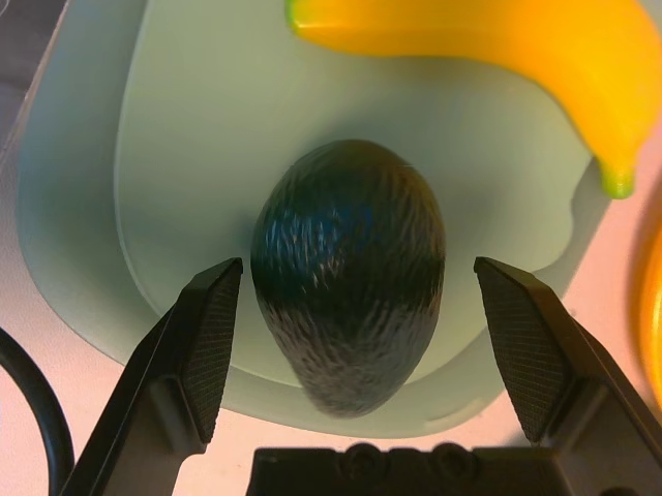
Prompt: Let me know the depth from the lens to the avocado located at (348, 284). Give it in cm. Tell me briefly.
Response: Roughly 11.0 cm.

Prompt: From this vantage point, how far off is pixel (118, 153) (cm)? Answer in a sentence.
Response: I'd estimate 13.1 cm.

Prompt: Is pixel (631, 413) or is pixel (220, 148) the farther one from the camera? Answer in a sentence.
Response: Pixel (220, 148) is farther.

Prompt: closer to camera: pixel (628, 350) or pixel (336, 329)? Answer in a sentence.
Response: The closer one is pixel (336, 329).

